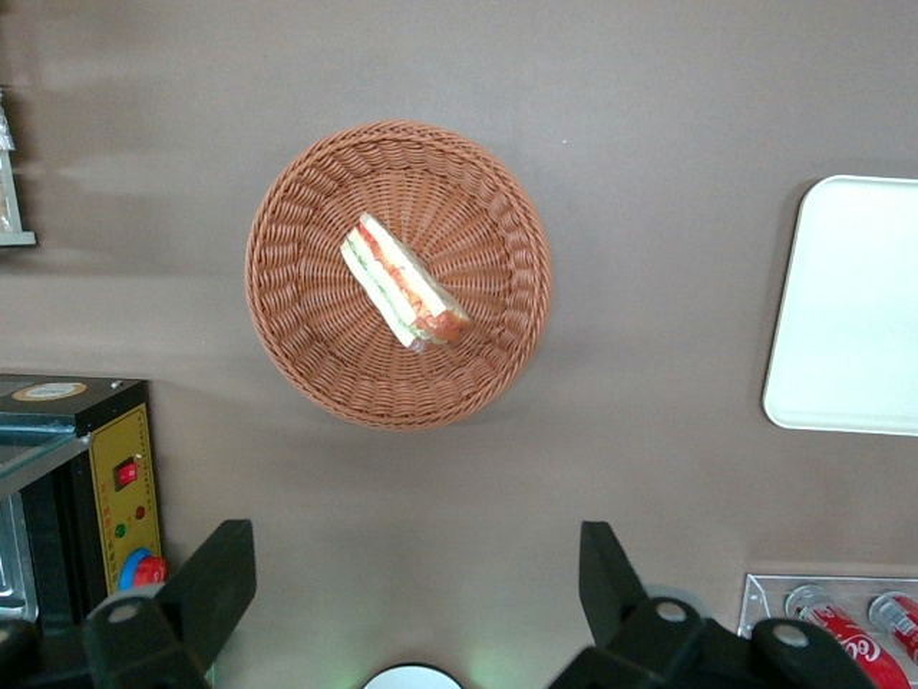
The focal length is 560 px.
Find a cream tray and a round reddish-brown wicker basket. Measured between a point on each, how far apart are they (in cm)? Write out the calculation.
Cream tray: pixel (854, 307), depth: about 58.0 cm
Round reddish-brown wicker basket: pixel (303, 274), depth: about 57.2 cm
Offset in the image plane: about 57.6 cm
Depth offset = 58.0 - 57.2 = 0.8 cm
Straight-line distance = sqrt(offset in the image plane^2 + depth offset^2) = sqrt(57.6^2 + 0.8^2) = 57.6 cm
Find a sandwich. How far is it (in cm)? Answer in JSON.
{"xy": [405, 282], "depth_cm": 48.4}
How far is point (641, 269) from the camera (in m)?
0.577
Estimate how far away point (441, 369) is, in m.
0.589
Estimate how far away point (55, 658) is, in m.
0.099
